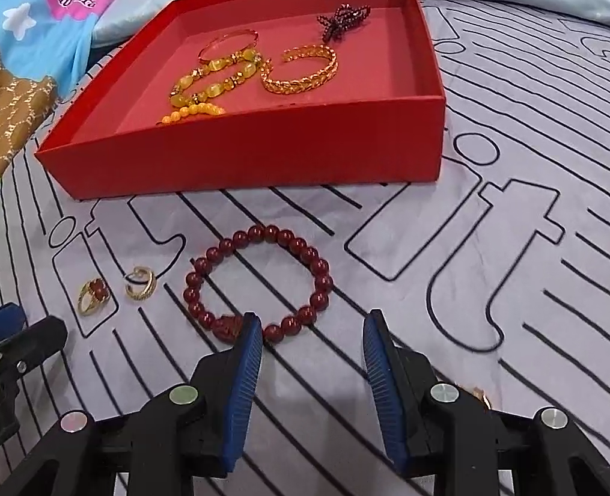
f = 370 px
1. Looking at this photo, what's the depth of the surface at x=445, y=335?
approximately 13.5 cm
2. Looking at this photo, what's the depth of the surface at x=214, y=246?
approximately 18.2 cm
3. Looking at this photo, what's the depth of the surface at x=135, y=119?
approximately 26.7 cm
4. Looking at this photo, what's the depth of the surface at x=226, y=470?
approximately 6.8 cm
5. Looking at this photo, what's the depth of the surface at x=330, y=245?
approximately 16.7 cm
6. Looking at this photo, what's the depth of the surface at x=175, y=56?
approximately 32.3 cm
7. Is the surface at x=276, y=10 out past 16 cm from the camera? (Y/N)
Y
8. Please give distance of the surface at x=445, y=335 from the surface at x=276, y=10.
approximately 33.2 cm
